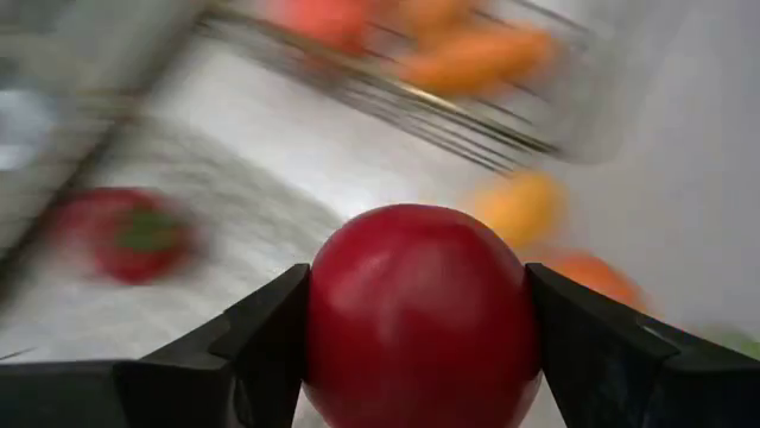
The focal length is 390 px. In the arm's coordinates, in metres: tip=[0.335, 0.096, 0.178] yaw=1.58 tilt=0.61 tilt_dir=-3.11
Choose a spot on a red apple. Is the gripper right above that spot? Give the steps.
Red apple: at (418, 315)
Where the gripper would land: (419, 284)
Error right in the picture: about -0.003 m
Error up in the picture: about -0.009 m
Picture right, in the arm's axes = (cos(yaw), sin(yaw)) = (cos(1.58), sin(1.58)) = (-0.009, 1.000)
Picture up, in the arm's axes = (-sin(yaw), cos(yaw)) = (-1.000, -0.009)
Move = error right * picture right + error up * picture up = -0.003 * (-0.009, 1.000) + (-0.009) * (-1.000, -0.009) = (0.009, -0.003) m
Goal = tip + move = (0.335, 0.096) + (0.009, -0.003) = (0.344, 0.093) m
Distance to move = sqrt(0.009^2 + (-0.003)^2) = 0.009 m
Lined up (within 0.02 m)? 0.009 < 0.02, so yes
